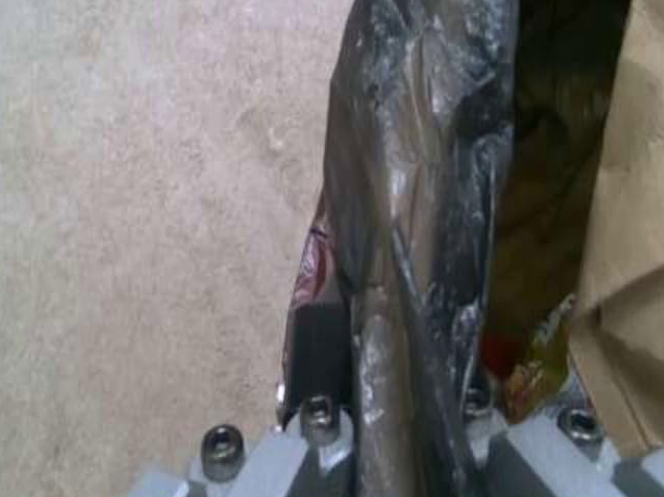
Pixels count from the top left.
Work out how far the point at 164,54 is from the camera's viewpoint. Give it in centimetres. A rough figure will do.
~67 cm
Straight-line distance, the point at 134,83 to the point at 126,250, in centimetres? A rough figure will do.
~20 cm
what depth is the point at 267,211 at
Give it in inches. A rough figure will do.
~22 in
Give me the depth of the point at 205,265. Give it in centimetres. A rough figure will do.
~54 cm
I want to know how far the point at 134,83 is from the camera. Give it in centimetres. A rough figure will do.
~65 cm
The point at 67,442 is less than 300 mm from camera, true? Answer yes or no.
No
